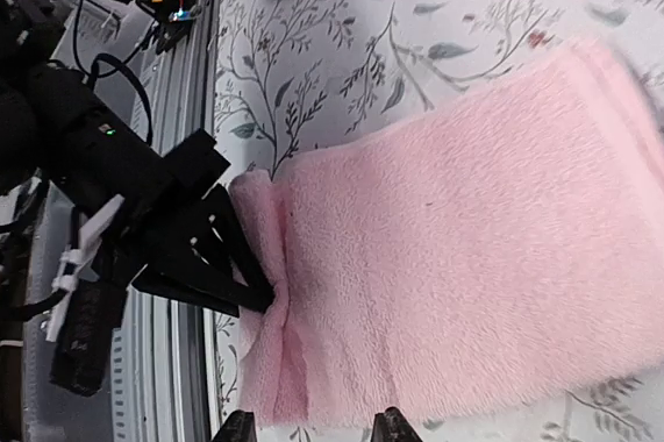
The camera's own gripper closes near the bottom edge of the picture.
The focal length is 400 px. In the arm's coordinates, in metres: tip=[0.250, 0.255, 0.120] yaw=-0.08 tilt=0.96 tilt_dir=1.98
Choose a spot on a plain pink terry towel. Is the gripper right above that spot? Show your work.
Plain pink terry towel: pixel (471, 259)
Going straight down, the gripper lands at: (434, 393)
Offset right in the image ≈ 0.025 m
Offset up in the image ≈ 0.060 m
Image right, in the arm's axes = (cos(yaw), sin(yaw)) = (cos(-0.08), sin(-0.08)) = (0.997, -0.080)
Image up, in the arm's axes = (-sin(yaw), cos(yaw)) = (0.080, 0.997)
Move = offset right * image right + offset up * image up = 0.025 * (0.997, -0.080) + 0.060 * (0.080, 0.997) = (0.030, 0.058) m
Goal = tip + move = (0.250, 0.255) + (0.030, 0.058) = (0.280, 0.313) m
Distance to move = sqrt(0.030^2 + 0.058^2) = 0.065 m
Lined up (within 0.02 m)? 0.065 >= 0.02, so no
